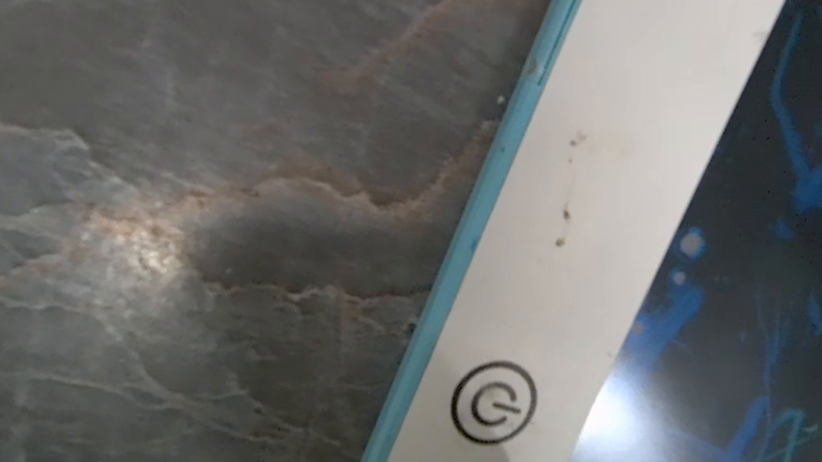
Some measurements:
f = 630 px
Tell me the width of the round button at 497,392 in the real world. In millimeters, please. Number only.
13
